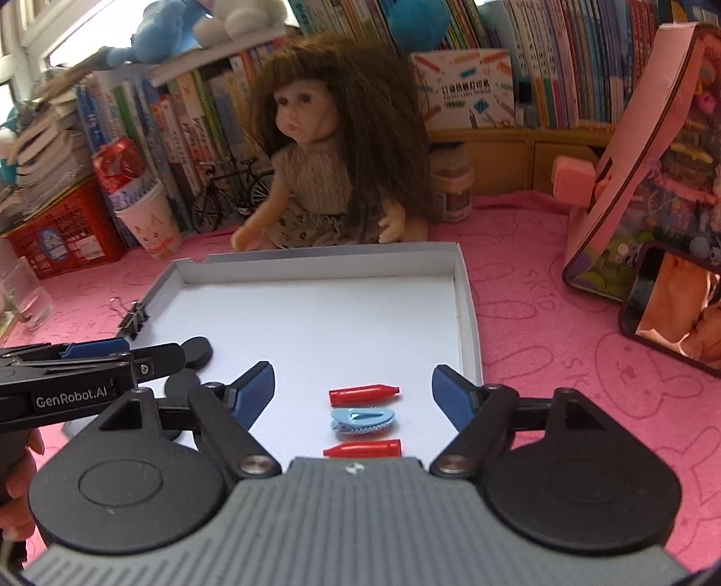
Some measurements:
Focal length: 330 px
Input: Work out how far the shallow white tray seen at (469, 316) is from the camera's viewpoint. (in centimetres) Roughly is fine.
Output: The shallow white tray seen at (469, 316) appears at a camera distance of 22 cm.
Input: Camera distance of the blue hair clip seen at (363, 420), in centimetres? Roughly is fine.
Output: From where the picture was taken, the blue hair clip seen at (363, 420) is about 19 cm away.
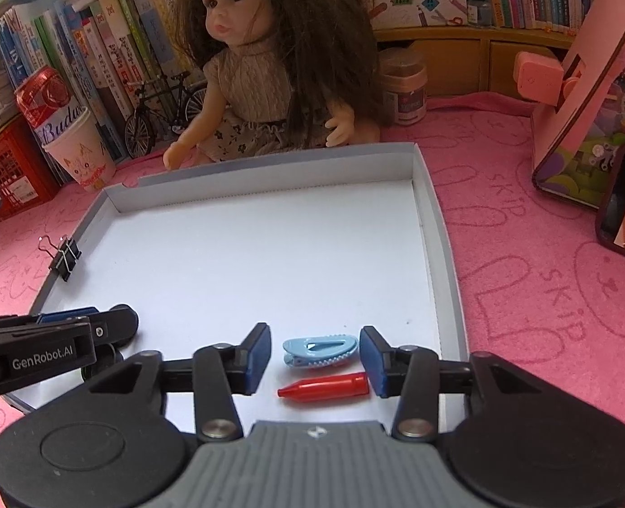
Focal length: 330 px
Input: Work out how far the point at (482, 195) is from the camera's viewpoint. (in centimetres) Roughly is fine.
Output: The point at (482, 195) appears at a camera distance of 24 cm.
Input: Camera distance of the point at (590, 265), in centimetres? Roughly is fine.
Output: From where the picture was taken, the point at (590, 265) is about 18 cm away.
